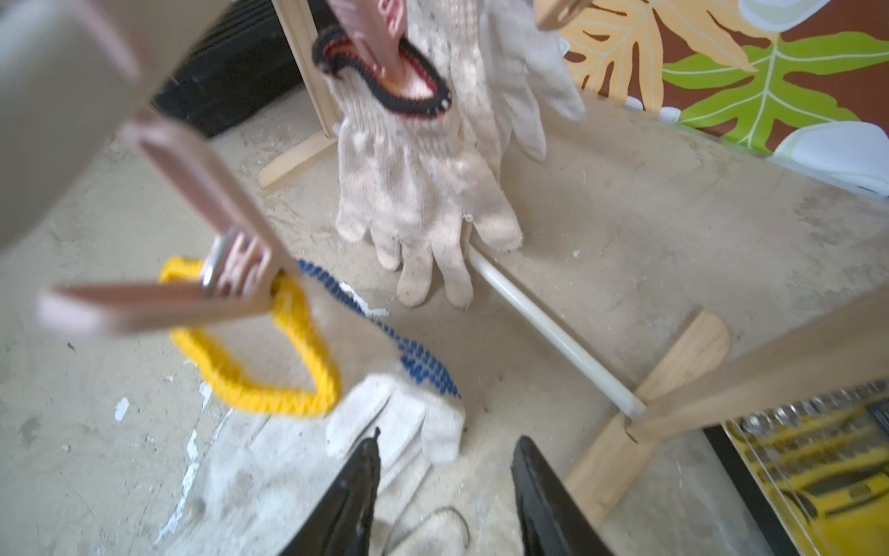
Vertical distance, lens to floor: 0.264 m
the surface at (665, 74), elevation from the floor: 0.026 m
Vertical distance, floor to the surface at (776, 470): 0.027 m
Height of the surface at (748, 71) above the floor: 0.051 m
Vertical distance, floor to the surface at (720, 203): 0.000 m
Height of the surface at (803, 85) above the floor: 0.052 m
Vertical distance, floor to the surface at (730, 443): 0.023 m
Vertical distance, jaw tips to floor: 0.156 m
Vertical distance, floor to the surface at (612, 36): 0.047 m
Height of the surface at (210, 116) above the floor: 0.029 m
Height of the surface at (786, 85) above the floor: 0.049 m
